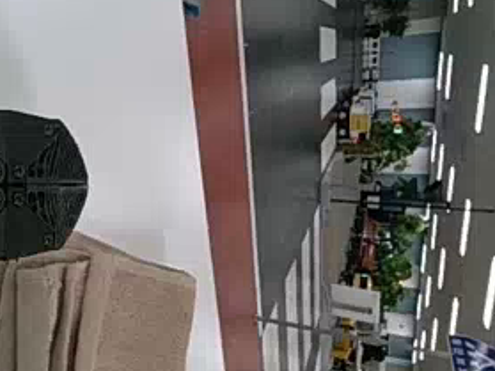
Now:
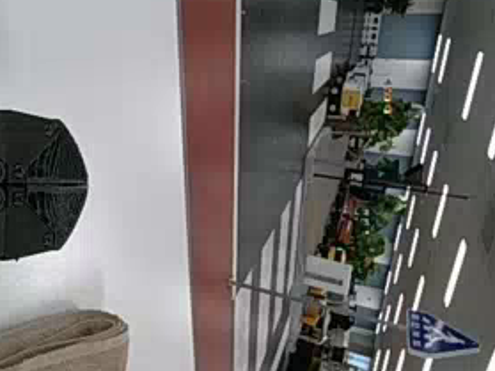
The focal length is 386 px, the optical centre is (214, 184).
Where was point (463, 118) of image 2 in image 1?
[477, 131]
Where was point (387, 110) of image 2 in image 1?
[397, 130]
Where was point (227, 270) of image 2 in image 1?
[252, 306]
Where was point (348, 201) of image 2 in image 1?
[368, 225]
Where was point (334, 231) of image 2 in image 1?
[356, 257]
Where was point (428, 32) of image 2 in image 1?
[429, 51]
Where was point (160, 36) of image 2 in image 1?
[169, 48]
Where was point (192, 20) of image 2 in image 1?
[196, 56]
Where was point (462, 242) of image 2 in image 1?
[494, 258]
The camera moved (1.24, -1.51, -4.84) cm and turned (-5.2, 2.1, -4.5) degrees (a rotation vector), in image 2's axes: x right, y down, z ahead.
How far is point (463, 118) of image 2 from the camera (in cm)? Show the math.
Same point in image 1: (477, 131)
Lens distortion: small
Without the rotation = (477, 131) rotated by (5.2, -2.1, 4.5) degrees = (465, 117)
Disparity in x = 465 - 463 = 2 px, too small to triangulate
Depth ≈ 745.7 cm
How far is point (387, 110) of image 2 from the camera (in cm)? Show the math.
Same point in image 1: (397, 130)
Lens distortion: small
Without the rotation = (397, 130) rotated by (5.2, -2.1, 4.5) degrees = (388, 109)
Disparity in x = 388 - 387 = 1 px, too small to triangulate
Depth ≈ 869.0 cm
